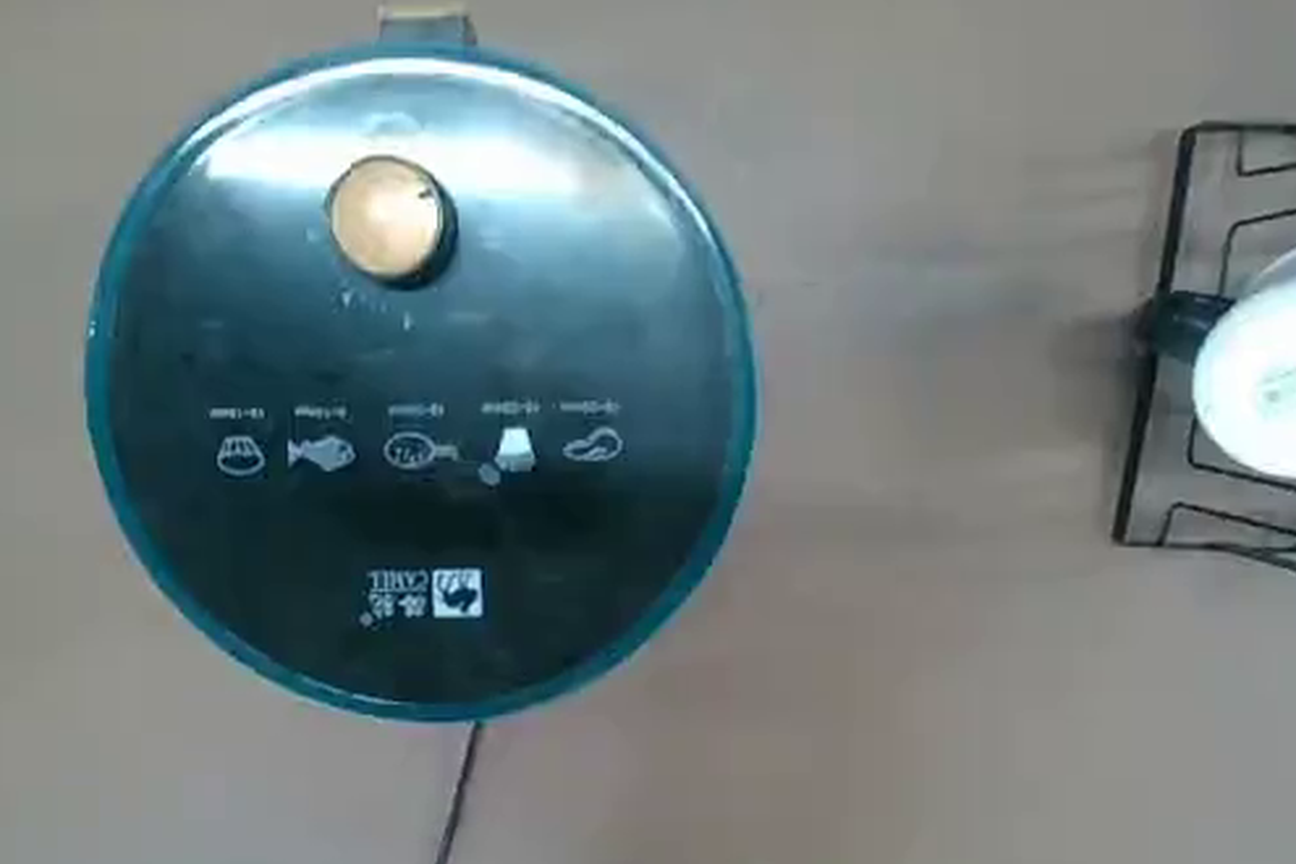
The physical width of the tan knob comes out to 4 cm.
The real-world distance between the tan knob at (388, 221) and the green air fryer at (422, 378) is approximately 5 cm.
